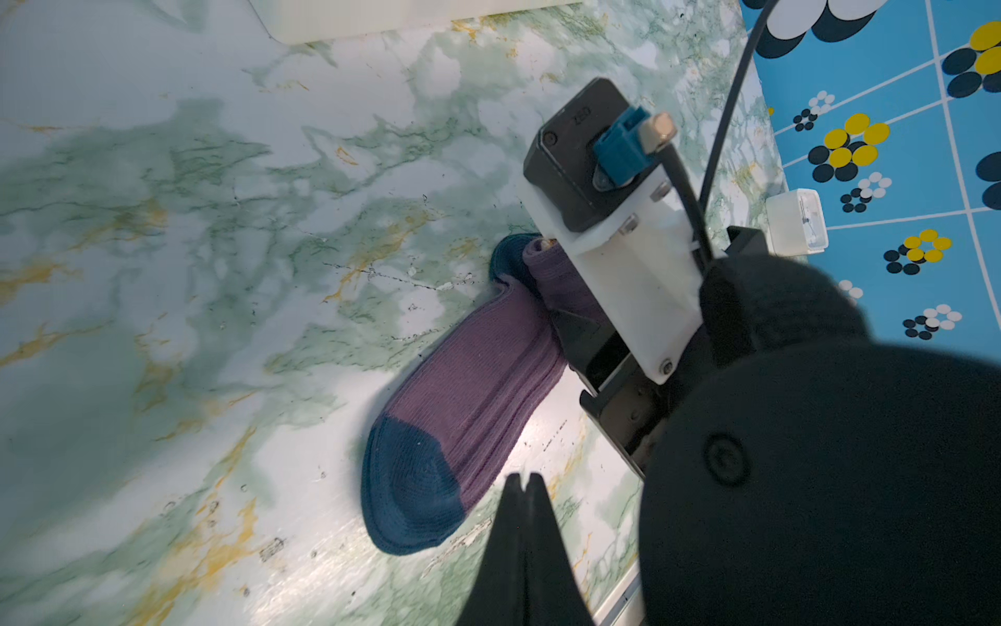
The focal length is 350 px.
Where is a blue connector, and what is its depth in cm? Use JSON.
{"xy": [623, 159], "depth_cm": 9.3}
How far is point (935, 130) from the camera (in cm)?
48.8
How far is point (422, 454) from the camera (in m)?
0.19
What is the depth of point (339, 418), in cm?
17.7
